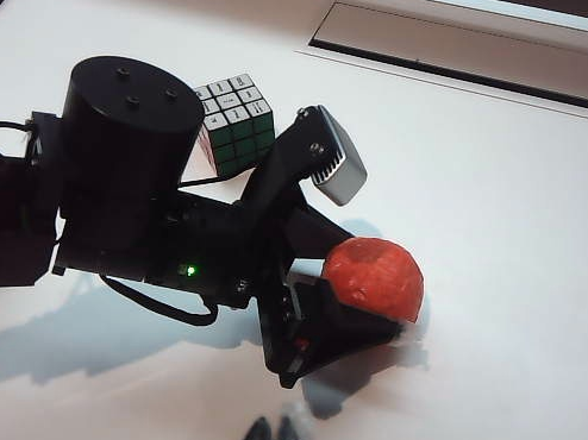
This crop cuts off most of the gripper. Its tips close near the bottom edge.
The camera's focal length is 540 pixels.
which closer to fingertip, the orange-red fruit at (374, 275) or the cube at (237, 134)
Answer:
the orange-red fruit
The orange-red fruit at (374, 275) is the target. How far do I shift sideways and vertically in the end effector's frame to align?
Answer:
right by 3.4 cm, then down by 12.3 cm
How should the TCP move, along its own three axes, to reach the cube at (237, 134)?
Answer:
left by 7.3 cm, then down by 9.5 cm, then forward by 35.4 cm
